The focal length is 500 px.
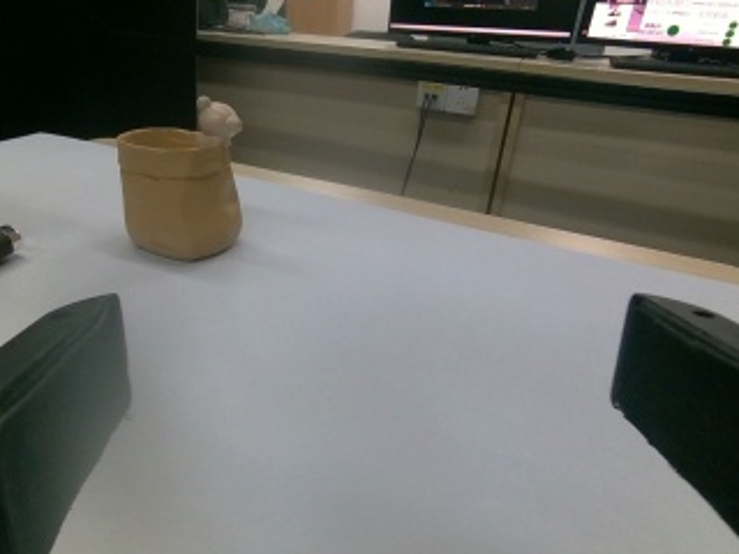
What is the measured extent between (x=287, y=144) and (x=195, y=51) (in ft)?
1.37

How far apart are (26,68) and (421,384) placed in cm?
113.7

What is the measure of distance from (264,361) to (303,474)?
7.4 cm

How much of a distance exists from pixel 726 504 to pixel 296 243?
1.090 feet

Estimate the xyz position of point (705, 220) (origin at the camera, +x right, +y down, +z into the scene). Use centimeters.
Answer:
(86.1, -14.6, 136.8)

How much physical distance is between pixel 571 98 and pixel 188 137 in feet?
3.98

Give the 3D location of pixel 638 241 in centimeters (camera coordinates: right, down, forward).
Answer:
(73.5, -9.8, 144.5)

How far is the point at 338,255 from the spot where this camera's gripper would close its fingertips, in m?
0.26

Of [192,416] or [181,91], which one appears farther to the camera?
[181,91]

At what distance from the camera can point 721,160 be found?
1.30 m

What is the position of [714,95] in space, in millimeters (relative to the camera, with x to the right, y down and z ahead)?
(796, -421, 1234)

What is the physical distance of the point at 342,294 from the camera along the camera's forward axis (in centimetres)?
32.2

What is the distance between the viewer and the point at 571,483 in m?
0.21

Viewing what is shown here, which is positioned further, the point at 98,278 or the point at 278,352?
the point at 98,278

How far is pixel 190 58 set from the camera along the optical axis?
1353 mm

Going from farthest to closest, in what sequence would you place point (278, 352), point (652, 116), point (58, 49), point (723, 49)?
point (723, 49)
point (652, 116)
point (58, 49)
point (278, 352)

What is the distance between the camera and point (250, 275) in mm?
333

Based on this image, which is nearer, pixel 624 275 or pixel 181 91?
pixel 624 275

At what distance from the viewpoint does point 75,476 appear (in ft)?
0.21

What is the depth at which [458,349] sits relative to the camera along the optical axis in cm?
28.2

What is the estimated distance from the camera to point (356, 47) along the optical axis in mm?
1414

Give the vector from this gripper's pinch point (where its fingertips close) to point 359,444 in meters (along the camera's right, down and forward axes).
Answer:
(-0.003, 0.063, 0.100)

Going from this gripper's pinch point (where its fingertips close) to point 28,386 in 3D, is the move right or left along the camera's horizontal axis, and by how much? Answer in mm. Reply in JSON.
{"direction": "left", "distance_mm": 39}

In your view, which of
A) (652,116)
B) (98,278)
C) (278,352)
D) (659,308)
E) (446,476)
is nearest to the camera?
(659,308)

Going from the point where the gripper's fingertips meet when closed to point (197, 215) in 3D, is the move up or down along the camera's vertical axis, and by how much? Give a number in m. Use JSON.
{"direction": "up", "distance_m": 0.050}

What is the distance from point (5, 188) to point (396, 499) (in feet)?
1.49

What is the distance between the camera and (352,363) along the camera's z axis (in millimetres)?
261
